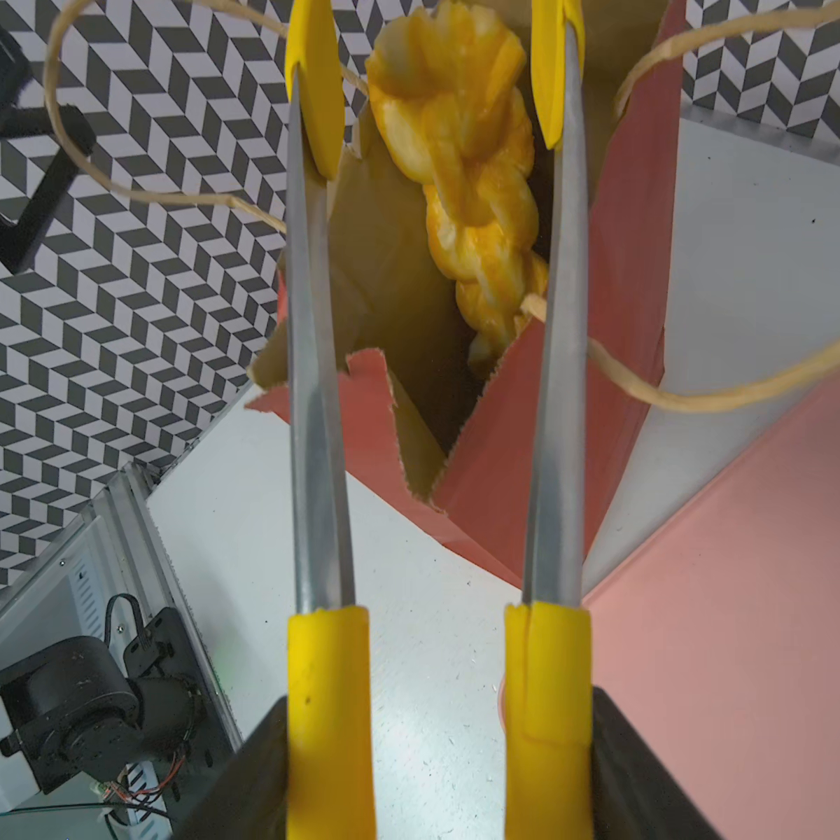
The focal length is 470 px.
To line the gripper up with the braided loaf in its own frame, it must move 12.7 cm up.
To line up with the braided loaf, the gripper must shift right.
Counting only the direction the gripper points, the pink tray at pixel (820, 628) is ahead of the jaw tips by 15.0 cm.
Measured from the camera, the braided loaf is 18.1 cm away.
The left/right gap between the gripper fingers and the pink tray measures 25.2 cm to the right.
